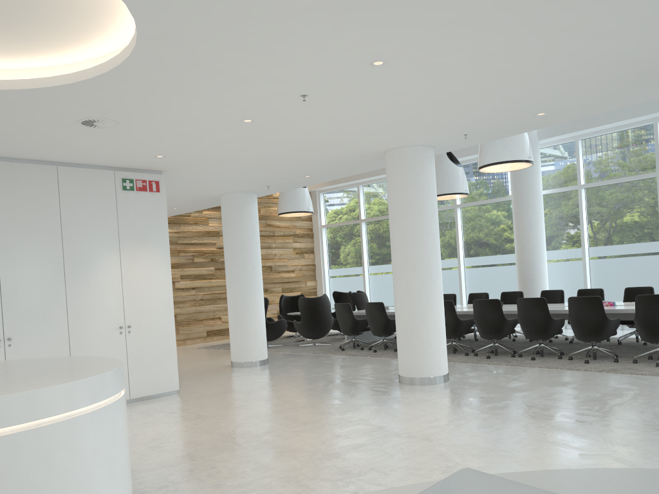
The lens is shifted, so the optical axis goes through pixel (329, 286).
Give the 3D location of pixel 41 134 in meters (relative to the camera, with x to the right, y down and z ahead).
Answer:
(-2.91, -1.54, 5.77)

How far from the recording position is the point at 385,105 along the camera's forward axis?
558 cm

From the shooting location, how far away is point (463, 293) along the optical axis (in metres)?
14.9

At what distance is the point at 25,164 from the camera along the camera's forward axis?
22.0ft

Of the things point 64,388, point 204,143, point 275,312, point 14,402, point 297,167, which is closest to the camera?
point 14,402

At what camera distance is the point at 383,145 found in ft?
23.8

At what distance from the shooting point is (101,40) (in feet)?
13.8

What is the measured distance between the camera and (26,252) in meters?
6.69

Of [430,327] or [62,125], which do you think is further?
[430,327]

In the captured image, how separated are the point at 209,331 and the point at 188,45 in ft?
39.6

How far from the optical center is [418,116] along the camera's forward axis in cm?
604

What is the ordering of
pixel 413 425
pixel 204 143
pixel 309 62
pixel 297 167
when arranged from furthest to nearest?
pixel 297 167 > pixel 204 143 > pixel 413 425 > pixel 309 62

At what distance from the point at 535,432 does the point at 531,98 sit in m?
3.22

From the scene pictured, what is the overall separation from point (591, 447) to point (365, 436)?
186cm

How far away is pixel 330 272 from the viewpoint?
1804 cm

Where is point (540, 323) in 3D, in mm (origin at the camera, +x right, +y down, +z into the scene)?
(3229, 571, 8716)

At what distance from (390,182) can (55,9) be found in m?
4.61

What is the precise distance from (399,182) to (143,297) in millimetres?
3725

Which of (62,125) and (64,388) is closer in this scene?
(64,388)

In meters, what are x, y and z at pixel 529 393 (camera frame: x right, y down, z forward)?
(2.26, 1.22, 6.47)

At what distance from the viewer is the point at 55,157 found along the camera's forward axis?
6750mm

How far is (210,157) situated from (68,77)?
2.86m

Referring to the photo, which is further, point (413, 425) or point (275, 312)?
point (275, 312)
